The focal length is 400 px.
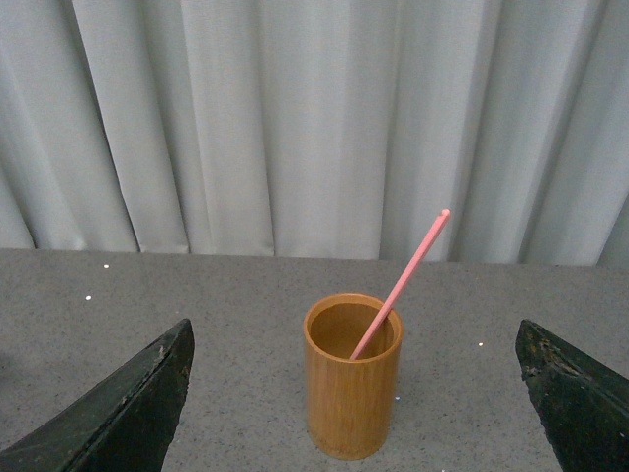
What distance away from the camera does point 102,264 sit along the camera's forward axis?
609mm

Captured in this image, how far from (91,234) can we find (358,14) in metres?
0.52

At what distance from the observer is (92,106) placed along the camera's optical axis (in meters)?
0.53

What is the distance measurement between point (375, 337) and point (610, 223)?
475mm

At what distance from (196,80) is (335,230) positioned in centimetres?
28.1

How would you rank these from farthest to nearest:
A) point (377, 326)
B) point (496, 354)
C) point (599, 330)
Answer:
point (599, 330) → point (496, 354) → point (377, 326)

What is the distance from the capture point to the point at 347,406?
0.31 metres

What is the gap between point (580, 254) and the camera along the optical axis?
62.0 cm

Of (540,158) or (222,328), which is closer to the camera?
(222,328)

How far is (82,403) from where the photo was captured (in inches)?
2.73

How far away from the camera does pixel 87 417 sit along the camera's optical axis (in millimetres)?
66

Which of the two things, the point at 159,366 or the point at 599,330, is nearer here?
the point at 159,366

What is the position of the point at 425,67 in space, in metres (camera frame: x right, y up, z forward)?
(0.143, 0.216, 0.506)

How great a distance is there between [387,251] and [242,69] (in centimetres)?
35.3

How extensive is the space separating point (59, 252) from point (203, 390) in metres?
0.40

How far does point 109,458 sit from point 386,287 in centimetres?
51.6

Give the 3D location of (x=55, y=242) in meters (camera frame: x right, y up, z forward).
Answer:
(-0.440, -0.012, 0.664)

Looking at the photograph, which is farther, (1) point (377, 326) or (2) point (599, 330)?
(2) point (599, 330)

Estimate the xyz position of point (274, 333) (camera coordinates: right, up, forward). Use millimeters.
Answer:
(-49, -120, 482)

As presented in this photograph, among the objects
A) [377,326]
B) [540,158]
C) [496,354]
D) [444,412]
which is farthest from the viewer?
[540,158]

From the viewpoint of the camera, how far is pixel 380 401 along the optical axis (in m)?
0.31

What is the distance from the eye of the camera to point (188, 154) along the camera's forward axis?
1.869 feet

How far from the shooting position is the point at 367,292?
1.814ft
